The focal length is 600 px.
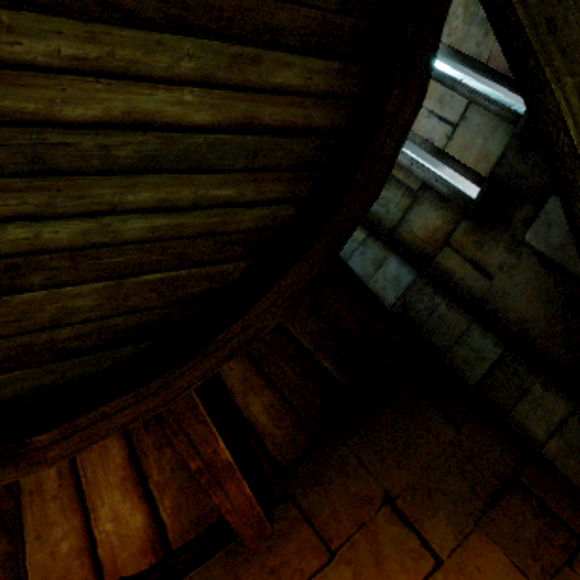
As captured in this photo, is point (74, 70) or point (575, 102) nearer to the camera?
point (74, 70)

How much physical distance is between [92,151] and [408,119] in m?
1.48

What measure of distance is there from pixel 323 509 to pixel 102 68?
13.8 feet

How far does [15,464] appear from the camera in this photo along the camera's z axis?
283 cm

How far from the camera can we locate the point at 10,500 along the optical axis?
3.70m

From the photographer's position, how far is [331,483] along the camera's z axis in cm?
539

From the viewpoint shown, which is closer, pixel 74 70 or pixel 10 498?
pixel 74 70

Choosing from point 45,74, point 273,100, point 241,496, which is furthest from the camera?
point 241,496

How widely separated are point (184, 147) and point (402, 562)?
3.86m

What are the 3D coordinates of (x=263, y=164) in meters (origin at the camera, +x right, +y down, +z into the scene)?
(-0.11, -0.61, 2.83)

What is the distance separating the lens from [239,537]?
193 inches

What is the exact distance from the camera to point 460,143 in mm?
5631

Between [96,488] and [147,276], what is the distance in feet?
6.21

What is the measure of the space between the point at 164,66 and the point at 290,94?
0.62m

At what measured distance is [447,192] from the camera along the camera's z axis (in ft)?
18.6

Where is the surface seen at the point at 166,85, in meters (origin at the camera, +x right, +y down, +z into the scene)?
(-0.46, -0.79, 2.31)

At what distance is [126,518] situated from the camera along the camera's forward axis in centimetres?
454

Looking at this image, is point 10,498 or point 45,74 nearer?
point 45,74

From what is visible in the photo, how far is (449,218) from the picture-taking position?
568 cm

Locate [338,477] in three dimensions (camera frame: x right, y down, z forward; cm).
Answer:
(46, 161, 539)

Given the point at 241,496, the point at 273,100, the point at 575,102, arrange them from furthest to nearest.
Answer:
the point at 241,496 → the point at 273,100 → the point at 575,102

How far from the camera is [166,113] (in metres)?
2.39

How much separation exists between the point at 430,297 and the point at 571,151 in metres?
3.34
